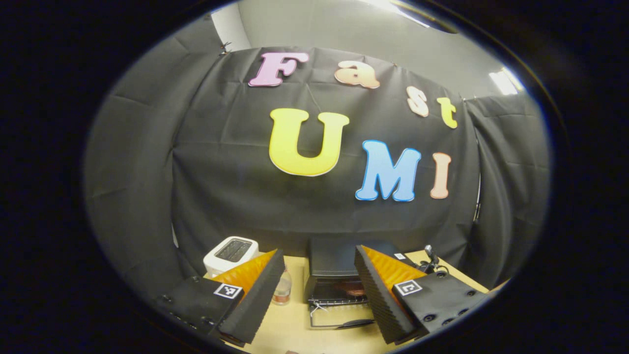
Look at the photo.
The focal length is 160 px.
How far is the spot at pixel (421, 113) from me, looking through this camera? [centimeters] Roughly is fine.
68 centimeters or so.
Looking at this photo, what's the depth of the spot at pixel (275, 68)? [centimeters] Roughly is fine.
61 centimeters.
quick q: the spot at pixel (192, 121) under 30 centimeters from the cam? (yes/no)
no
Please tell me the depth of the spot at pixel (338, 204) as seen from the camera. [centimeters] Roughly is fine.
Looks like 69 centimeters.
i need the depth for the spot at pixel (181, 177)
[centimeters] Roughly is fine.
It's about 59 centimeters away.
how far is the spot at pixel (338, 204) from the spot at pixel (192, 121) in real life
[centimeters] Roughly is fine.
Around 88 centimeters.
